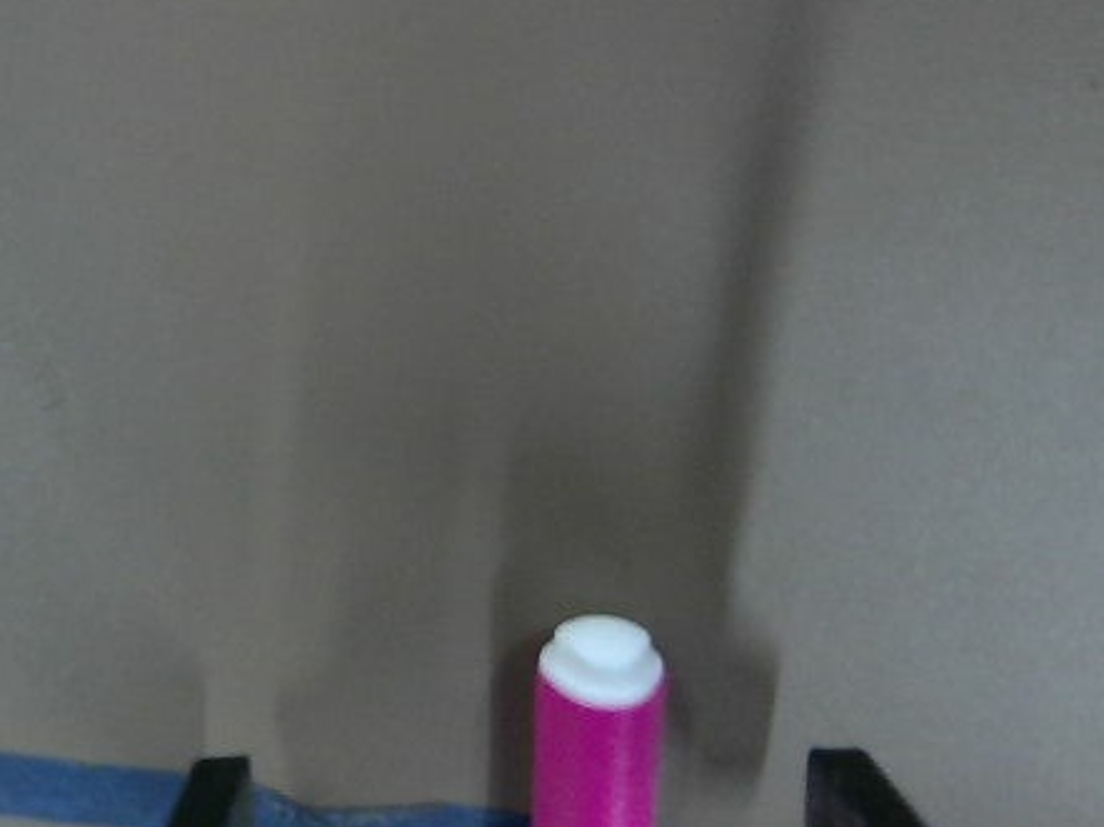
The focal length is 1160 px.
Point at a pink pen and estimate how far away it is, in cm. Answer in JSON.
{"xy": [598, 683], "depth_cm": 14.3}
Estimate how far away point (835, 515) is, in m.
0.147
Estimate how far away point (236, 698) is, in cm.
15.4
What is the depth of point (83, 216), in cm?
13.6
